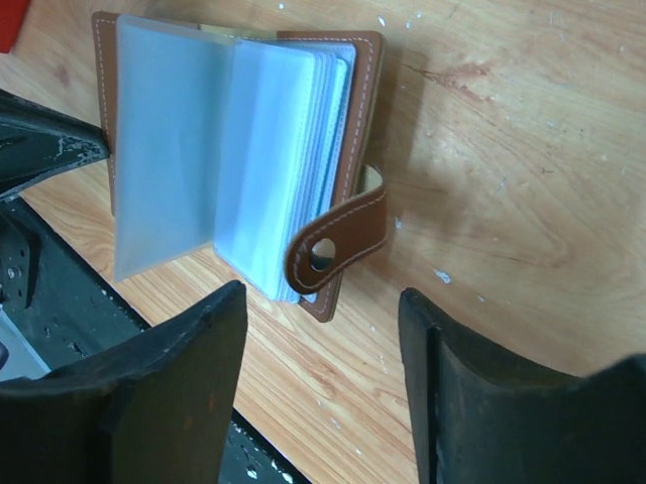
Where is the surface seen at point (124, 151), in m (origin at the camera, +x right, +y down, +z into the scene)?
(-0.080, -0.037, 0.177)

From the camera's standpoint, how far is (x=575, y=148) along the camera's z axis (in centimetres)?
12.8

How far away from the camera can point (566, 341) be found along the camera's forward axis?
140 millimetres

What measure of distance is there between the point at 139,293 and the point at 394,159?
197 mm

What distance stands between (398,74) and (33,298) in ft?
1.177

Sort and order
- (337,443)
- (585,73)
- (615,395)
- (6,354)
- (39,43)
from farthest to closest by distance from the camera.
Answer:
(6,354), (39,43), (337,443), (585,73), (615,395)

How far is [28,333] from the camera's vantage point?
15.25 inches

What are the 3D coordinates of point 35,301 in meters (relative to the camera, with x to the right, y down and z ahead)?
(-0.239, 0.050, 0.367)

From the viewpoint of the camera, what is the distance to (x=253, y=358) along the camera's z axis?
230 millimetres

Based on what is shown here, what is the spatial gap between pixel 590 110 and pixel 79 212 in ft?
1.010

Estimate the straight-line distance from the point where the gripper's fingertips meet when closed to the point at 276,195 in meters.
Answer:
0.044

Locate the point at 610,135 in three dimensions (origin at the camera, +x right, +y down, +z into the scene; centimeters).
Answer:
(8.4, -3.1, 12.3)

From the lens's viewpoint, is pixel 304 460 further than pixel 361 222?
Yes

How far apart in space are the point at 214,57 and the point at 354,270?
0.104 m

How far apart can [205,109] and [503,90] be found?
0.388 ft

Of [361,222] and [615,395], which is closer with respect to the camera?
[615,395]

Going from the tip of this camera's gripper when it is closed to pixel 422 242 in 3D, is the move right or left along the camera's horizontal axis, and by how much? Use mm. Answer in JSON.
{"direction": "right", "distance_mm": 38}

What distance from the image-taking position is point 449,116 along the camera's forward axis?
14.8 cm

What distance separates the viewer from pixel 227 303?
0.124 metres

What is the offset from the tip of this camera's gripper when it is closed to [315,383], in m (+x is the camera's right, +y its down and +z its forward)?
(-0.003, 0.051, 0.058)

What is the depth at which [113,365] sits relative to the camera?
7.9 cm

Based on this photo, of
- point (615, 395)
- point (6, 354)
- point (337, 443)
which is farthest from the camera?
point (6, 354)

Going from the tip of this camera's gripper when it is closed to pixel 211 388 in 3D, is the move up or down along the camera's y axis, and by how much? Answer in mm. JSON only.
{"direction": "down", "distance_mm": 19}

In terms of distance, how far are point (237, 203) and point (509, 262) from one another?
113 millimetres

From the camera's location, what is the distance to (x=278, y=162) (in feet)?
0.540

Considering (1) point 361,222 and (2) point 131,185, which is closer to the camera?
(1) point 361,222

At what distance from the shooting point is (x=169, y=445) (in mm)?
84
